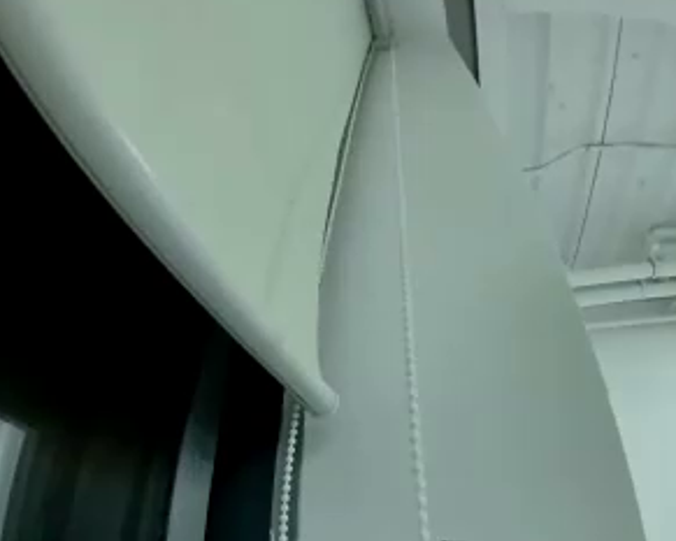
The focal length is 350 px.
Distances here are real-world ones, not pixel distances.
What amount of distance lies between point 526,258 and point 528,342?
0.096m

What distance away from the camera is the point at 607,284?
5.123 feet

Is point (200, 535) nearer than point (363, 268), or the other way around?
point (200, 535)

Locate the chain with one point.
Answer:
(405,293)

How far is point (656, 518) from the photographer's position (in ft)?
3.282

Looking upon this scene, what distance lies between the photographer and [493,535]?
15.4 cm

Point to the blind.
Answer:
(156, 61)

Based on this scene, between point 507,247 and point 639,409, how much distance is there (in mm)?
2016

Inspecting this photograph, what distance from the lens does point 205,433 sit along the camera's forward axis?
7.95 inches

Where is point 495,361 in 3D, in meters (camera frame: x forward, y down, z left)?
(0.240, 0.065, -0.118)

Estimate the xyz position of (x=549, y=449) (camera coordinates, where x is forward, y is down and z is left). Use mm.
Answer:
(179, 113, -136)

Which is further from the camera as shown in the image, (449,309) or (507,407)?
(449,309)

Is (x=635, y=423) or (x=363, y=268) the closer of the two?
(x=363, y=268)

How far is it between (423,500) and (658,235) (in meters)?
2.292

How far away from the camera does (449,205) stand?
39.4cm

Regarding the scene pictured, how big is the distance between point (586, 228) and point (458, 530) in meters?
2.181

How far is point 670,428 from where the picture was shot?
4.101 ft

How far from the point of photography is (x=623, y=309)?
169.2 cm

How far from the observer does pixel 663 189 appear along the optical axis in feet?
4.897
